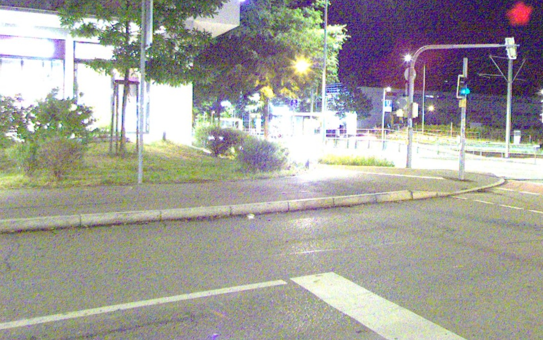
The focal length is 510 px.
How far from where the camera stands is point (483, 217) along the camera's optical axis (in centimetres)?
811

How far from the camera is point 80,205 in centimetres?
739

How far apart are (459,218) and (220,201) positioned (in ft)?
12.5

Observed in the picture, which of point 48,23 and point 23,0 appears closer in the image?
point 23,0

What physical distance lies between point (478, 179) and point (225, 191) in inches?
308

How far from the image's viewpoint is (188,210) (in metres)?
7.78

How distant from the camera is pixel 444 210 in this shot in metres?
8.83

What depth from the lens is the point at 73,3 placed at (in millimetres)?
13632

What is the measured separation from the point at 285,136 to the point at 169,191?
18.3ft

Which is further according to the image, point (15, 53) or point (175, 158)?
point (15, 53)

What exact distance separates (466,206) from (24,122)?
9636 mm

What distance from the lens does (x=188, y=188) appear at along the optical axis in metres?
9.16

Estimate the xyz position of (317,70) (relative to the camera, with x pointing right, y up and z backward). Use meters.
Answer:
(3.13, 6.51, -34.29)

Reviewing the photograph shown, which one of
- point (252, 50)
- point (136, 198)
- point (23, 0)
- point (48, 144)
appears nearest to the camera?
point (136, 198)

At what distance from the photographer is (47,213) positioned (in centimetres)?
690

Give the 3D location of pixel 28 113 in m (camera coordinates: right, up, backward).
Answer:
(-5.26, 1.20, -11.34)

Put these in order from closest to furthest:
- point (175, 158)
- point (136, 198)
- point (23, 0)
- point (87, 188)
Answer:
point (136, 198) → point (87, 188) → point (175, 158) → point (23, 0)

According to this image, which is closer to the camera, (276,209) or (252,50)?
(276,209)

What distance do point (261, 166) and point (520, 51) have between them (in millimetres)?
28465

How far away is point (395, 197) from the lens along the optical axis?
10.2 meters

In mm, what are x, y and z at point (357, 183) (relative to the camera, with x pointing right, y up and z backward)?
(1799, -258, -10651)

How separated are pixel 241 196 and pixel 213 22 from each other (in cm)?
1522

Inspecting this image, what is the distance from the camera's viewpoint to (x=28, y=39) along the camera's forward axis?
19052 mm
